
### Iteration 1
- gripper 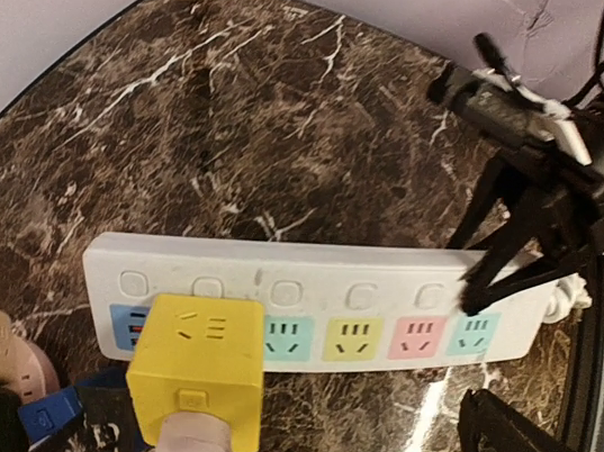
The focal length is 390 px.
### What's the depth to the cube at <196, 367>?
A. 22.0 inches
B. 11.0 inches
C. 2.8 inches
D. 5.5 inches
D. 5.5 inches


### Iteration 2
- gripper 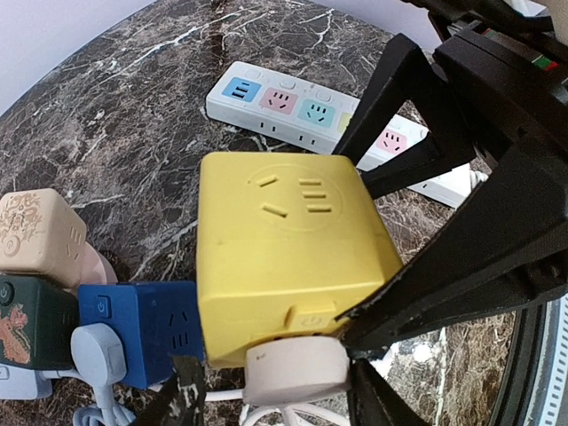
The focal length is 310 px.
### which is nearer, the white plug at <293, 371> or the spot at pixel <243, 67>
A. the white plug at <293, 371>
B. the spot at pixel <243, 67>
A. the white plug at <293, 371>

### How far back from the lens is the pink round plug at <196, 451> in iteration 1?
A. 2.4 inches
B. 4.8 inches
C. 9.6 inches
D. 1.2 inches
B. 4.8 inches

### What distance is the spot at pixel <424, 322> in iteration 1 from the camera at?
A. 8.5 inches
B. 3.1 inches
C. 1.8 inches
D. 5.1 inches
A. 8.5 inches

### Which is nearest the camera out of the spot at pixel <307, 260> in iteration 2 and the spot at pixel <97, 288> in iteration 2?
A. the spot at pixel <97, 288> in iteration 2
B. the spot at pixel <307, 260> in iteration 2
B. the spot at pixel <307, 260> in iteration 2

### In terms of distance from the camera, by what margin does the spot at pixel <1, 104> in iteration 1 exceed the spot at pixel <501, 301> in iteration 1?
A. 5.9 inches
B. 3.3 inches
A. 5.9 inches

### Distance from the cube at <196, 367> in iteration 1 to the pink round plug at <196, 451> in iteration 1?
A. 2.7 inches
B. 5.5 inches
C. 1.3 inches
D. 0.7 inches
C. 1.3 inches

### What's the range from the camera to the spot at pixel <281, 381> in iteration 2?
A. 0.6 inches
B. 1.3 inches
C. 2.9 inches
C. 2.9 inches

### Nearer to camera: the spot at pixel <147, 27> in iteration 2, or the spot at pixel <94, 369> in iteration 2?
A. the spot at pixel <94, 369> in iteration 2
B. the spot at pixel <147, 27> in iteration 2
A. the spot at pixel <94, 369> in iteration 2

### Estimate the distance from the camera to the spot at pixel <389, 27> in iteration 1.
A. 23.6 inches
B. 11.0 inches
A. 23.6 inches

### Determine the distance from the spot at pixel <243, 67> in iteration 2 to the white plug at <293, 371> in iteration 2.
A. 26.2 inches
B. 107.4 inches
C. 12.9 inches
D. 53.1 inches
C. 12.9 inches

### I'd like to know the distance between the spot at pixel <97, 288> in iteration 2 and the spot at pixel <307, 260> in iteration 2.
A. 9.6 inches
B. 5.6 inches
B. 5.6 inches

